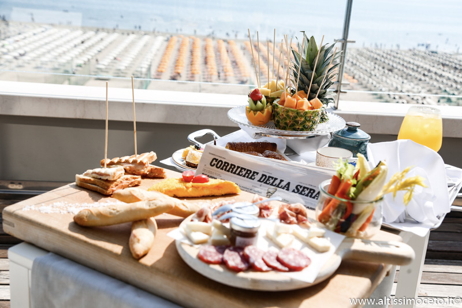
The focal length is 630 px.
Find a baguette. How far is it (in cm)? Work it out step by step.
Location: (121, 213)
Opposite edges: (74, 220), (173, 205)
Size in pixels = sqrt((173 - 74)**2 + (220 - 205)**2) = 100 px
Physical size ~ 20.2 cm
Depth = focal length * physical size / size in pixels = 630 * 20.2 / 100 = 127.3 cm
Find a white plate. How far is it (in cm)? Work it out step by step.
Location: (272, 130)
Opposite edges: (227, 116), (343, 127)
Size in pixels = sqrt((343 - 227)**2 + (127 - 116)**2) = 117 px
Physical size ~ 30.9 cm
Depth = focal length * physical size / size in pixels = 630 * 30.9 / 117 = 166.4 cm
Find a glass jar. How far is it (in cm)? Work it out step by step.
Location: (349, 214)
Opposite edges: (317, 203), (381, 225)
Size in pixels = sqrt((381 - 317)**2 + (225 - 203)**2) = 68 px
Physical size ~ 13.1 cm
Depth = focal length * physical size / size in pixels = 630 * 13.1 / 68 = 121.4 cm
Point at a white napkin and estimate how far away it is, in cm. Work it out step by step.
Location: (421, 167)
Opposite edges: (394, 141), (434, 223)
Size in pixels = sqrt((434 - 394)**2 + (223 - 141)**2) = 91 px
Physical size ~ 21.0 cm
Depth = focal length * physical size / size in pixels = 630 * 21.0 / 91 = 145.4 cm
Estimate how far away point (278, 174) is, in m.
1.487
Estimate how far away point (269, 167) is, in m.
1.501
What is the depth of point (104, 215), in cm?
126.7
